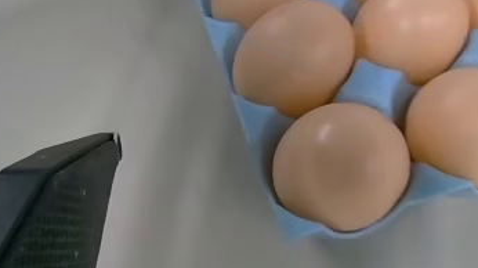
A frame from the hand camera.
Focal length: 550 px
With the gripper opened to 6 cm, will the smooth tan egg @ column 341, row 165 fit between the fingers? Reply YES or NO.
YES

